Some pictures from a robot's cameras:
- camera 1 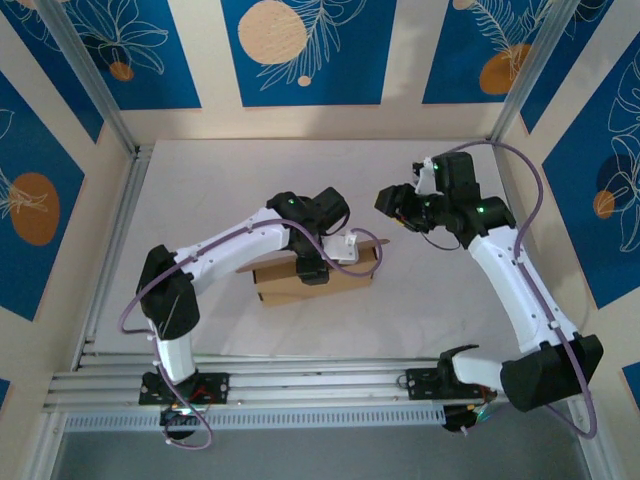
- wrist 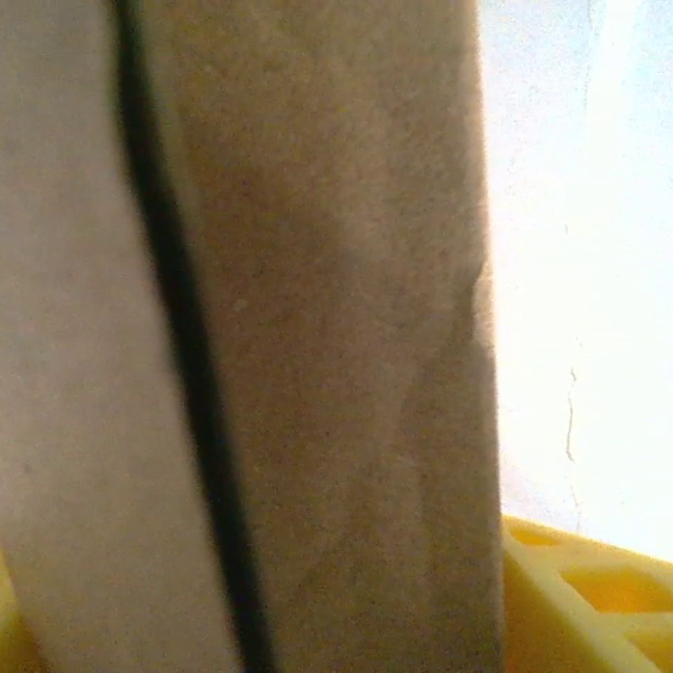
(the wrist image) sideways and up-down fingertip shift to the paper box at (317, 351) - right by 0.1 inches / up by 2.0 inches
